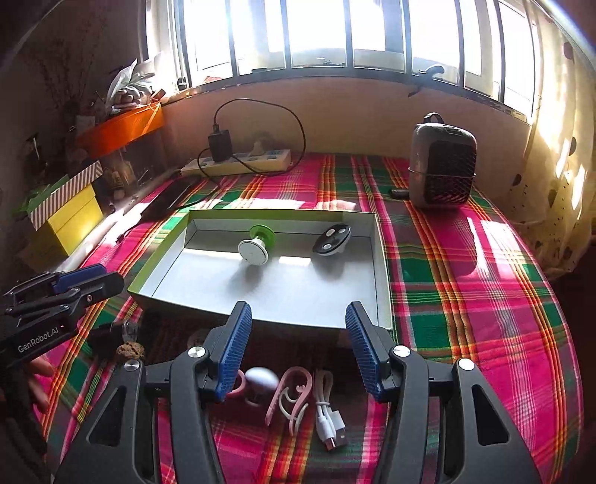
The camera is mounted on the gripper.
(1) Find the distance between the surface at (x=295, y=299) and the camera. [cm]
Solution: around 21.3 cm
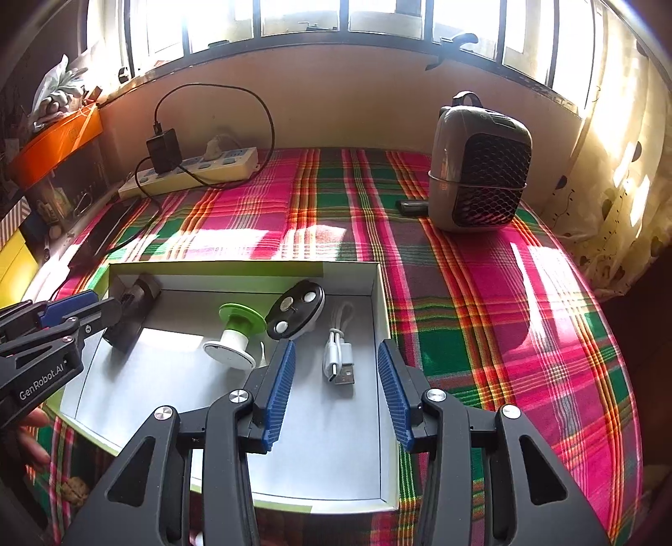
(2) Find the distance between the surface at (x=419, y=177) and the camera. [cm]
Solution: around 34.6 cm
